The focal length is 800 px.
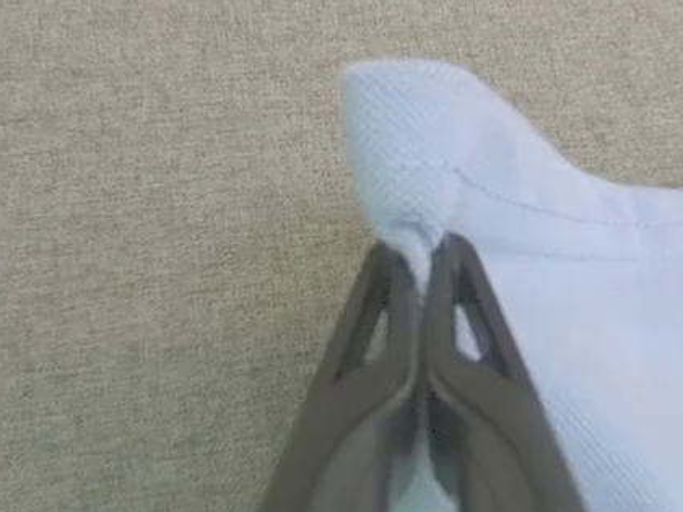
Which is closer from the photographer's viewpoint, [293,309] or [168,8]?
[293,309]

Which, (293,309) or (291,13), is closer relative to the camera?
(293,309)

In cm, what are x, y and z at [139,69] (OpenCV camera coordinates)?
(-4.9, -4.6, 19.3)

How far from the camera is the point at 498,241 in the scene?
16.8cm

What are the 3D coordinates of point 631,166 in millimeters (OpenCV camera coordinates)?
(73, -23, 192)

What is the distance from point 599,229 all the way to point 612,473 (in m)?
0.055

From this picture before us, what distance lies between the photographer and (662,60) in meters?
0.206

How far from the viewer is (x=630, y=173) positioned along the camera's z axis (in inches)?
7.55

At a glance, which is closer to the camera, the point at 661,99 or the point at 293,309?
the point at 293,309

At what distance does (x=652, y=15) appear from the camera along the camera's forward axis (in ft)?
0.692

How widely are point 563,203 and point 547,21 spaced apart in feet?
0.196

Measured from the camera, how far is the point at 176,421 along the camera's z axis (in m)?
0.165

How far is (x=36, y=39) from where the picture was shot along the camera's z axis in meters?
0.194

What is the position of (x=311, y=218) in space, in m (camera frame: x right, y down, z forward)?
(-0.007, -0.009, 0.182)

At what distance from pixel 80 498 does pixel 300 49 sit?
11.3cm

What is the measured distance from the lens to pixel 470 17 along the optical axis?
0.206 metres

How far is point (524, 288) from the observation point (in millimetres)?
172

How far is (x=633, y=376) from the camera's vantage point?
17.1 centimetres

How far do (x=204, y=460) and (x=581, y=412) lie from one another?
0.077m

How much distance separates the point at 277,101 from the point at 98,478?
0.304ft

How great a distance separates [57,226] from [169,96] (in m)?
0.040
